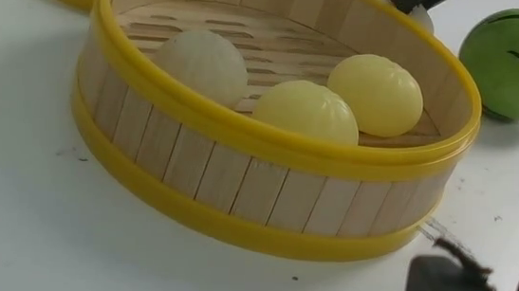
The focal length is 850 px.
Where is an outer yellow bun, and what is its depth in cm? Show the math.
Pixel: (370, 81)
Edge pixels: (351, 56), (408, 131)
Size in pixels = √((408 − 351)² + (131 − 56)²) = 94 px
Actual size ≈ 5.3 cm
Distance from the camera = focal length × actual size ÷ size in pixels = 850 × 5.3 ÷ 94 = 47.9 cm
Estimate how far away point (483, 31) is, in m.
0.600
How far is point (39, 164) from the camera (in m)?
0.433
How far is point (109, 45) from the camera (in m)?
0.433
